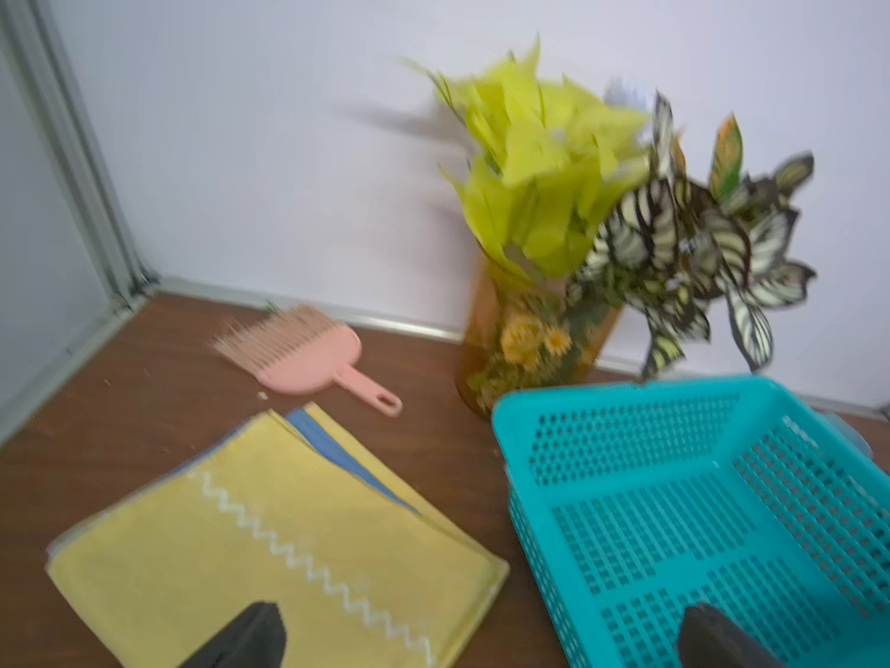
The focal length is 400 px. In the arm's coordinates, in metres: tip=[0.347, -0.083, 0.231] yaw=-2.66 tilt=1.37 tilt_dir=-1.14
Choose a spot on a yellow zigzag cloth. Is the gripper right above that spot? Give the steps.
Yellow zigzag cloth: pixel (260, 554)
Going straight down, the gripper lands: below the picture
Offset right in the picture ~ -0.110 m
Offset up in the picture ~ 0.099 m
Picture right, in the arm's axes = (cos(yaw), sin(yaw)) = (cos(-2.66), sin(-2.66)) = (-0.886, -0.463)
Picture up, in the arm's axes = (-sin(yaw), cos(yaw)) = (0.463, -0.886)
Move = offset right * picture right + offset up * picture up = -0.110 * (-0.886, -0.463) + 0.099 * (0.463, -0.886) = (0.143, -0.037) m
New position = tip + move = (0.347, -0.083) + (0.143, -0.037) = (0.490, -0.120) m
Distance to move = sqrt(0.143**2 + (-0.037)**2) = 0.148 m
Lined up (within 0.02 m)? 0.148 >= 0.02, so no
